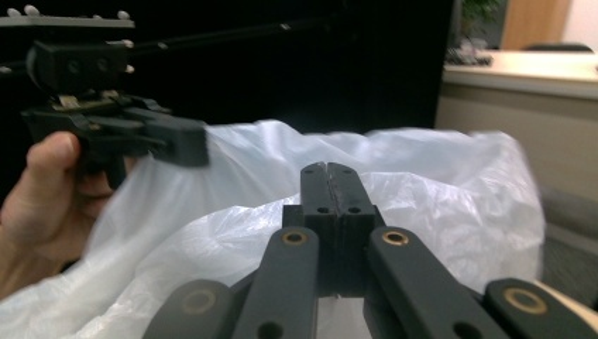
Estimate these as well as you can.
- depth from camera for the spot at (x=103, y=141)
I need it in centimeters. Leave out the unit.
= 17.9
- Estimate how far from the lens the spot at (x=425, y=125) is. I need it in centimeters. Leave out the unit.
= 136.6
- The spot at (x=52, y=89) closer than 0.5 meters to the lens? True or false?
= True
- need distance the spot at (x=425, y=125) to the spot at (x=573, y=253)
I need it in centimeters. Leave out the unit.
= 89.0
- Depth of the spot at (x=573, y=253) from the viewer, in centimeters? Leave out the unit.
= 137.7
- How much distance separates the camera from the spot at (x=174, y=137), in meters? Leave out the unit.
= 0.168
